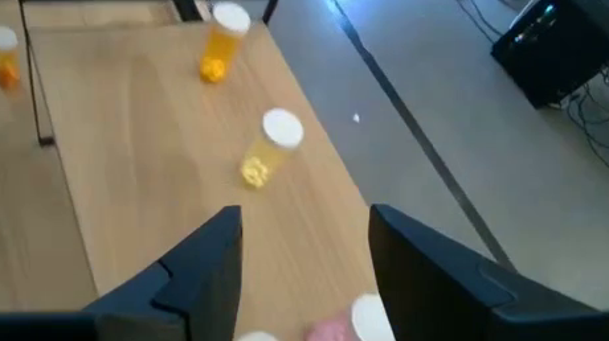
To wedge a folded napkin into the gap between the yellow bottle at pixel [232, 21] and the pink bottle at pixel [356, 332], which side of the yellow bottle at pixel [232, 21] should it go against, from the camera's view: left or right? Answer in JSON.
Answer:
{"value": "right"}
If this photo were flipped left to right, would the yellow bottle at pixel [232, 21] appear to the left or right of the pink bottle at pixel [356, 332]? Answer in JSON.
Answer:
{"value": "right"}
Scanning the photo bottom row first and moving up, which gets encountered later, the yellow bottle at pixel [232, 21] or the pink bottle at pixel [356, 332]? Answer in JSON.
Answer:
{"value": "the yellow bottle"}
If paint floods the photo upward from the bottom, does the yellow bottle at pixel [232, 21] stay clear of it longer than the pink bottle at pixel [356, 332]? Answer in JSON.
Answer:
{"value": "yes"}
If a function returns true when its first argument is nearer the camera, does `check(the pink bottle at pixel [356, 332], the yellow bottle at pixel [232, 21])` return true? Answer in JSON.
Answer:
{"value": "yes"}
